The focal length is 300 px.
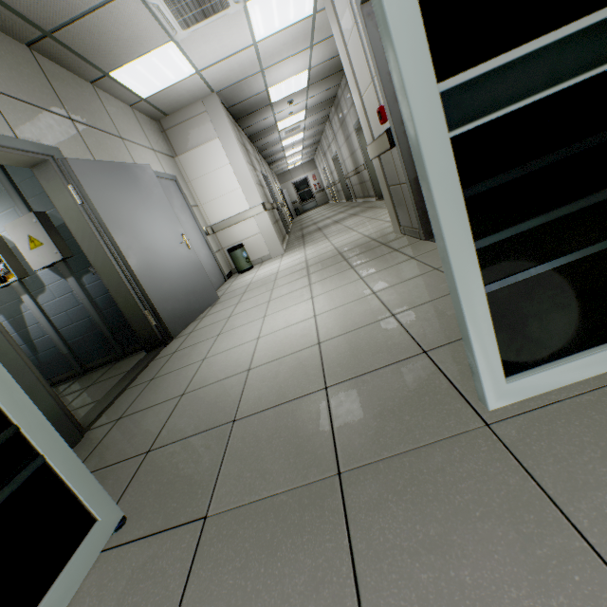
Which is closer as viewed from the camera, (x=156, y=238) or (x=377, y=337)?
(x=377, y=337)

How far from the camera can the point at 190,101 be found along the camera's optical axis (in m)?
5.66

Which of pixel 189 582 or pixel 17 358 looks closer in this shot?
pixel 189 582

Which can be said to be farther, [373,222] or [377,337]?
[373,222]

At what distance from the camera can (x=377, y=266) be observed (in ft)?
9.92

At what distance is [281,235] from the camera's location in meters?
7.94

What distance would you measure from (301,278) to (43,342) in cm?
321

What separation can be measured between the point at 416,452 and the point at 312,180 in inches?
951

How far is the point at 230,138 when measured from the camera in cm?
602

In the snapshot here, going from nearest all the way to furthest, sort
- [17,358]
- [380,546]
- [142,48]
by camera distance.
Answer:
[380,546], [17,358], [142,48]

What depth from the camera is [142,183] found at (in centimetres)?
379

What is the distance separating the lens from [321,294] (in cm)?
290

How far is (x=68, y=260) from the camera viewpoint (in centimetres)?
336

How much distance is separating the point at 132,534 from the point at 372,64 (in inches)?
145

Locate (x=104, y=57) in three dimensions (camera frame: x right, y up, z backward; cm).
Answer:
(-241, 299, -368)

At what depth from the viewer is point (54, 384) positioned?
3.81 meters

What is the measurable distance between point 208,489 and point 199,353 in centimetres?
167

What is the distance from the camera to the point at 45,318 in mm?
3520

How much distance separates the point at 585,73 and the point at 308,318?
1955 millimetres

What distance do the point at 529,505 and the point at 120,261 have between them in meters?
3.57

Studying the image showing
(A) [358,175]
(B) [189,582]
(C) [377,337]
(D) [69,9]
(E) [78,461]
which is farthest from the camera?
(A) [358,175]

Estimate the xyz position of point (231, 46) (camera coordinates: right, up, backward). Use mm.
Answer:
(-1077, 3860, -4566)

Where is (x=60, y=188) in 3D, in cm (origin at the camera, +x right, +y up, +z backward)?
(-229, 108, -286)
